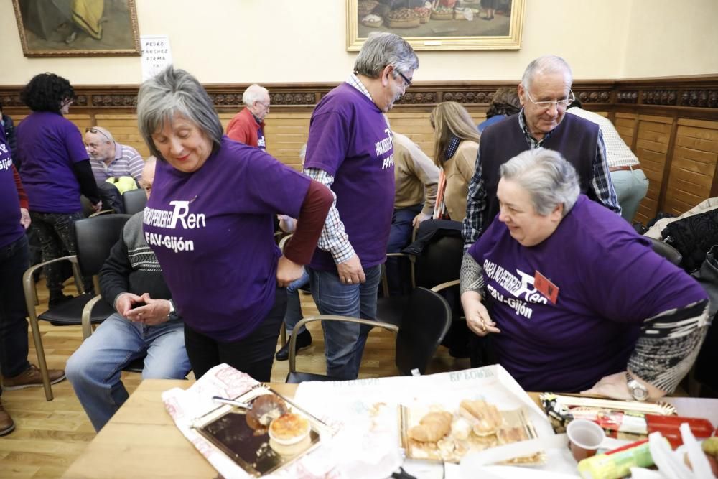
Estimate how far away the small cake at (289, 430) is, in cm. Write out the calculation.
Endpoints: (268, 429), (311, 428)
Real span: about 10.3 cm
Apparent span = sqrt((311 - 268)^2 + (429 - 428)^2) = 43 px
Focal length: about 470 px
Distance = focal length * real span / apparent span = 470 * 10.3 / 43 = 112.6 cm
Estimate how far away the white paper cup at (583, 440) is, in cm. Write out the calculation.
Endpoints: (579, 419), (579, 461)
Real span: about 9.8 cm
Apparent span = 461 - 419 = 42 px
Distance = focal length * real span / apparent span = 470 * 9.8 / 42 = 109.7 cm
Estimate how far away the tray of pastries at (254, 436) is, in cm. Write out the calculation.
Endpoints: (214, 396), (298, 457)
Real span: about 25.4 cm
Apparent span = sqrt((298 - 214)^2 + (457 - 396)^2) = 104 px
Distance = focal length * real span / apparent span = 470 * 25.4 / 104 = 114.8 cm
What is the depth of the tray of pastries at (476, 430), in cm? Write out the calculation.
Endpoints: (399, 438), (535, 427)
Real span: about 33.0 cm
Apparent span = sqrt((535 - 399)^2 + (438 - 427)^2) = 136 px
Distance = focal length * real span / apparent span = 470 * 33.0 / 136 = 114.0 cm
